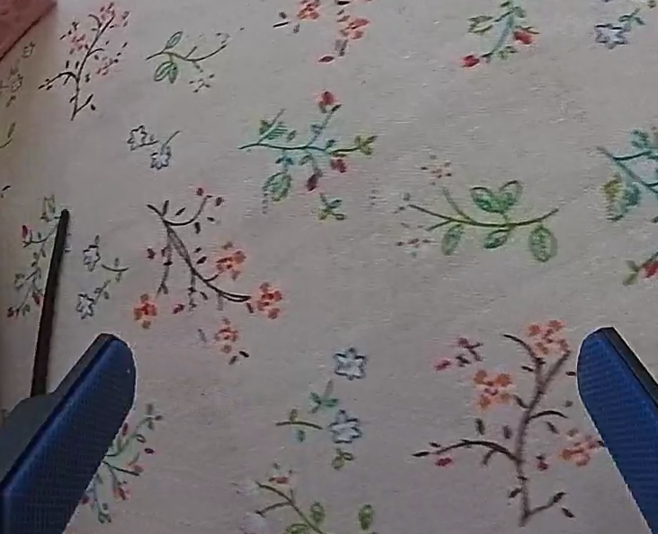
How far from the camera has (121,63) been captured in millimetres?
205

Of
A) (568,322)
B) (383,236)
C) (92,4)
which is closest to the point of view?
(568,322)

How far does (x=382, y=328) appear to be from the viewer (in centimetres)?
15.6

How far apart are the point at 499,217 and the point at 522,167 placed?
0.64 inches

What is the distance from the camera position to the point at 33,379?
0.193 m

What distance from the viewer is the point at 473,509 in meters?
0.140

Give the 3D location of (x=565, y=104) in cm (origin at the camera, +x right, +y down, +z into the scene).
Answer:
(7.0, -4.6, 14.7)

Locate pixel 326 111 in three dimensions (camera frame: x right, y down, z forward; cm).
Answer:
(-0.1, -4.9, 17.2)

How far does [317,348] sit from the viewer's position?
16.1 cm

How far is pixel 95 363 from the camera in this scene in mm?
101

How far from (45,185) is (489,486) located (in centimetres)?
19.8

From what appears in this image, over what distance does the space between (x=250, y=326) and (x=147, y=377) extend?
0.140 feet

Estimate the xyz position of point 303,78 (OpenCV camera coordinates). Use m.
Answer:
(-0.009, -0.063, 0.177)

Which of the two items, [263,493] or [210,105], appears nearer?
[263,493]

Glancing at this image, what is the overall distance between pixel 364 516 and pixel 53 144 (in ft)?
0.611

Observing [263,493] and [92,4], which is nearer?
[263,493]

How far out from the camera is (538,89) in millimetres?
151

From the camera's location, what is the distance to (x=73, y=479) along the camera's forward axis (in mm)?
85

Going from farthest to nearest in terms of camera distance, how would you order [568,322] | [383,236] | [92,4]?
[92,4]
[383,236]
[568,322]

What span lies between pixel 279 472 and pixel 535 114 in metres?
0.131

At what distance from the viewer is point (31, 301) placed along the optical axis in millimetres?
201

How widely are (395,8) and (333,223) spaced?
0.076 meters

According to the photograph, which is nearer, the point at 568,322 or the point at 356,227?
the point at 568,322
